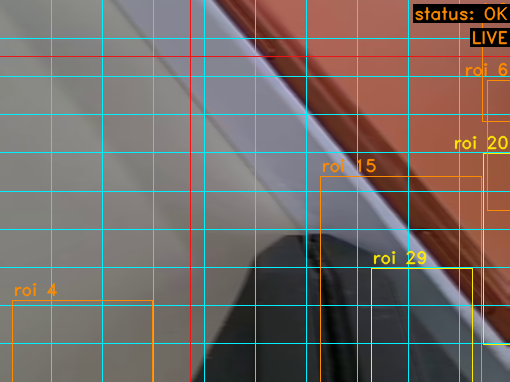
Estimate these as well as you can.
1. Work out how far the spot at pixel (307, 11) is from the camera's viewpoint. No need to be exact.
Depth: 102 millimeters.
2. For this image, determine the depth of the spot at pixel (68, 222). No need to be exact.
The camera is 93 millimeters from the spot at pixel (68, 222).
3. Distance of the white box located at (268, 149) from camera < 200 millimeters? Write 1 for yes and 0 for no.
1
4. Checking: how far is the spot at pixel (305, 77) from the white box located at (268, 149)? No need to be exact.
Roughly 13 millimeters in a straight line.
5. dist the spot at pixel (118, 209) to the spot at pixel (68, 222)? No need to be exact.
Roughly 8 millimeters.
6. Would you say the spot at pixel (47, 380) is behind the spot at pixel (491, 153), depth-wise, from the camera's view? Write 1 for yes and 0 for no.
0
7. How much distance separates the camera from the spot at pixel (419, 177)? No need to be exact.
That's 95 millimeters.
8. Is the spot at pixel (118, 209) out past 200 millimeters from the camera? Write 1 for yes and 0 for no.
0
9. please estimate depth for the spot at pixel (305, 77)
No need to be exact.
Estimated at 98 millimeters.
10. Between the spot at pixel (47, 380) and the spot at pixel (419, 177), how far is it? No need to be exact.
I get 64 millimeters.
